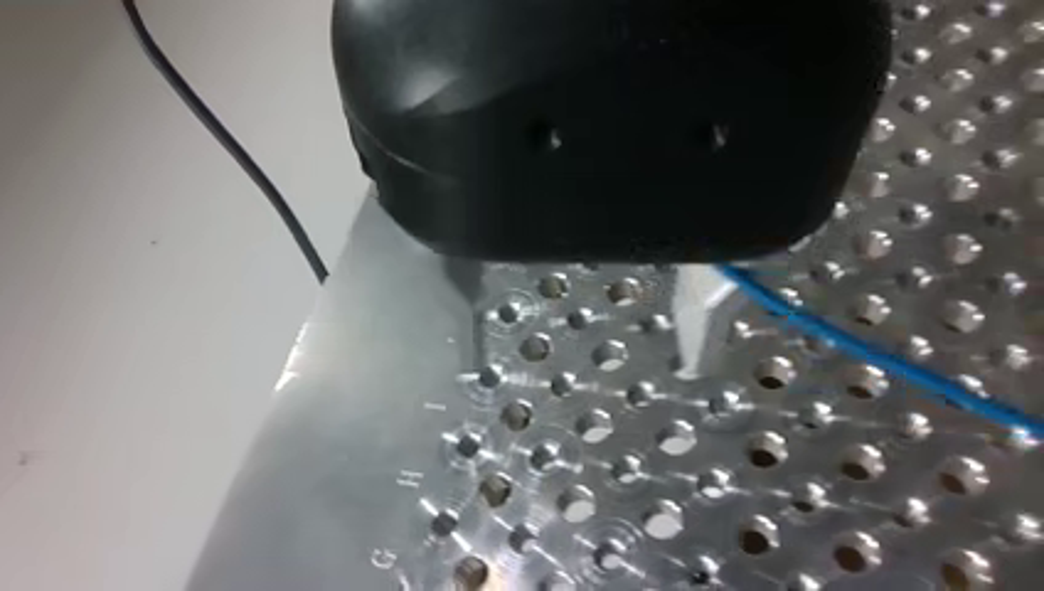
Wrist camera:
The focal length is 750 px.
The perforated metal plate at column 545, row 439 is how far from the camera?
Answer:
Approximately 18.5 centimetres.
